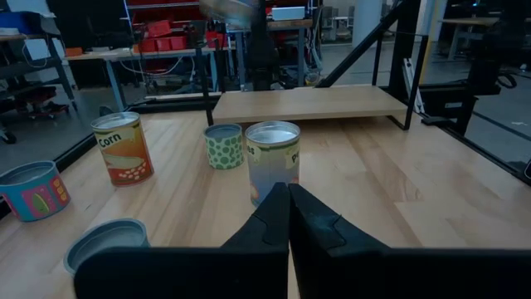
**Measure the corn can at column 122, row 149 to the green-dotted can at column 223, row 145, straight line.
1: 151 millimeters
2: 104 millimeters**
1

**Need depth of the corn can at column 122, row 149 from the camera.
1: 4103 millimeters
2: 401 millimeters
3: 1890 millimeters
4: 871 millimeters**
2

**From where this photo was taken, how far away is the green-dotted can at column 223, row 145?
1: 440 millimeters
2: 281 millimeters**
1

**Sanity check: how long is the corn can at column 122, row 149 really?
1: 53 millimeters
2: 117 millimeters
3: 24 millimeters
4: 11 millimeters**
2

